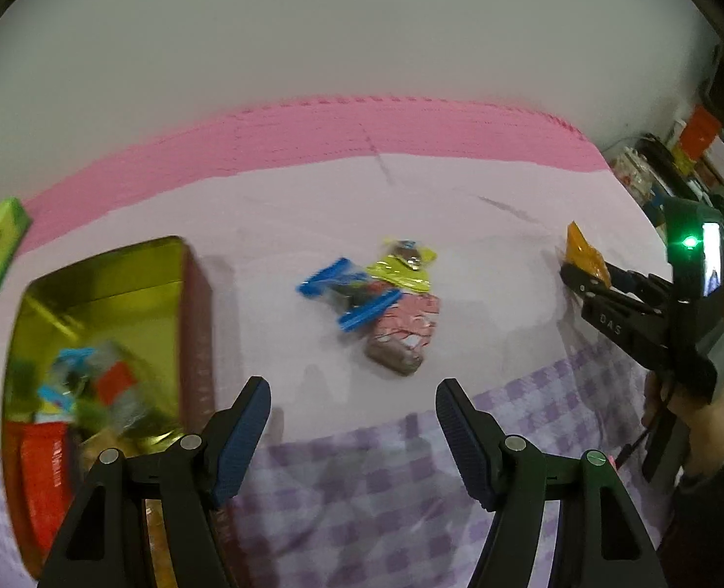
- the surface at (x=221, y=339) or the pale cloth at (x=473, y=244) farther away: the pale cloth at (x=473, y=244)
